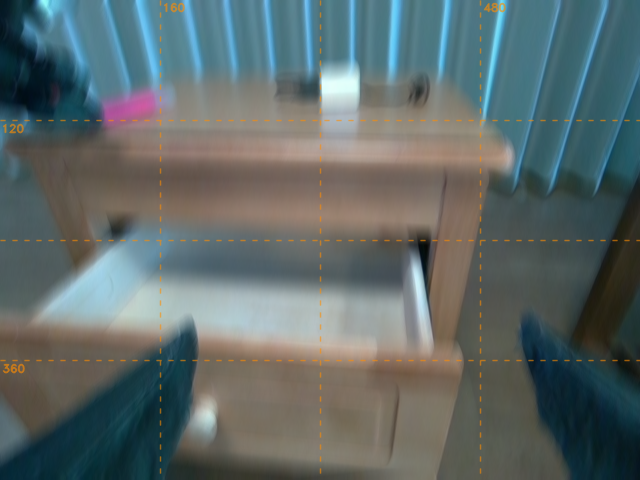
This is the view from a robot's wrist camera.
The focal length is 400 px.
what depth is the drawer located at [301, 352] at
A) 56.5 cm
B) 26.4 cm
B
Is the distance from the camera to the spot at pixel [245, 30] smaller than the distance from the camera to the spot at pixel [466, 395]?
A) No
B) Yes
A
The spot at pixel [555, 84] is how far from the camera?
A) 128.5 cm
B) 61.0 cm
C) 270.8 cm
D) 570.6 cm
A
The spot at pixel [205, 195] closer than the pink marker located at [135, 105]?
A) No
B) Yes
B
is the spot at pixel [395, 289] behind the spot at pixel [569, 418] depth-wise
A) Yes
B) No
A
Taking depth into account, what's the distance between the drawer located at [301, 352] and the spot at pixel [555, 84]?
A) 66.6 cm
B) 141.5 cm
B
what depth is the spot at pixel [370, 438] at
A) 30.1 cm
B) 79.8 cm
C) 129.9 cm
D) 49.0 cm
A
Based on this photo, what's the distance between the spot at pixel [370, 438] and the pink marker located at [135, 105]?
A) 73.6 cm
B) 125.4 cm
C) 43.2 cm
C
